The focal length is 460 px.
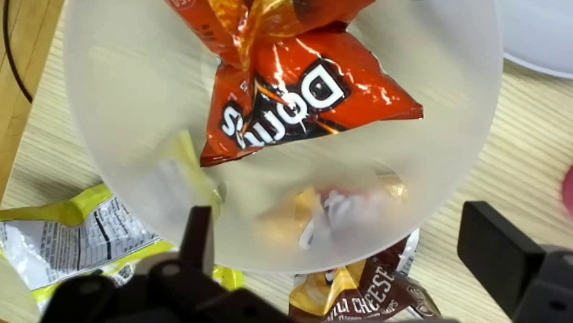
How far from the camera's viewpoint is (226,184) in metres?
0.292

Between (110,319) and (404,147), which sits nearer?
(110,319)

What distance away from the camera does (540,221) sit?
315 millimetres

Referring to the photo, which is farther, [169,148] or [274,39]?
[169,148]

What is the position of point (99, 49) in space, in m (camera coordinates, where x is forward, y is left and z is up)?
(0.231, 0.096, 0.057)

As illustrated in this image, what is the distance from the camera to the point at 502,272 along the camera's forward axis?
0.139 m

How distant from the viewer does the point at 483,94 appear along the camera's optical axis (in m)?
0.221

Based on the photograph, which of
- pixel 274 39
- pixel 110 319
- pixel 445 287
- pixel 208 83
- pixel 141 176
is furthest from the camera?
pixel 445 287

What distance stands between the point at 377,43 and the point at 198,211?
0.604 ft

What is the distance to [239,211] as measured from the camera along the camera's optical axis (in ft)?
0.929

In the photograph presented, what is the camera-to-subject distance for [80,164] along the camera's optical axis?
31.4cm

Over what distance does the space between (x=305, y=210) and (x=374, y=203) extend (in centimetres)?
4.6

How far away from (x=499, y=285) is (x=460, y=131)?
0.110 metres

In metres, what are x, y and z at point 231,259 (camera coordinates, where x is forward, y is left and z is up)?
(0.253, 0.031, -0.054)

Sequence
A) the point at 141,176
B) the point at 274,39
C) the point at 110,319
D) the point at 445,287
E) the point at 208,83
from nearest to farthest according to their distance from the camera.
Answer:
the point at 110,319
the point at 274,39
the point at 141,176
the point at 208,83
the point at 445,287

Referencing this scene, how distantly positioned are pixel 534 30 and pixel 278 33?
0.538 feet

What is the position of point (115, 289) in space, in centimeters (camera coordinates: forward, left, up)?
(10.6, 4.1, -3.0)

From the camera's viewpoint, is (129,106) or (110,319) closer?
(110,319)

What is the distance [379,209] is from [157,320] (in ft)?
0.529

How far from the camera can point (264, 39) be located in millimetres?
208

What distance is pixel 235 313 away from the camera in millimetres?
90

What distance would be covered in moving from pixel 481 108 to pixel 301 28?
0.092m

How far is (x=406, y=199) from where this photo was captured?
242mm
